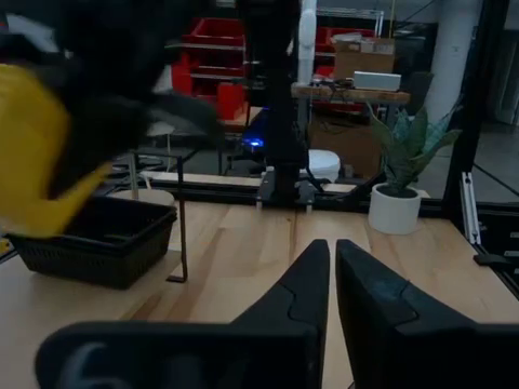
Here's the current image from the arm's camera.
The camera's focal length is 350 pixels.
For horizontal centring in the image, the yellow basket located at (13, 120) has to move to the right.
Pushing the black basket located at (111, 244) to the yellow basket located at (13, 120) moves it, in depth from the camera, closer
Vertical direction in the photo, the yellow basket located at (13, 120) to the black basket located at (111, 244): down.
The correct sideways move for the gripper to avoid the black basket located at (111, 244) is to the right.
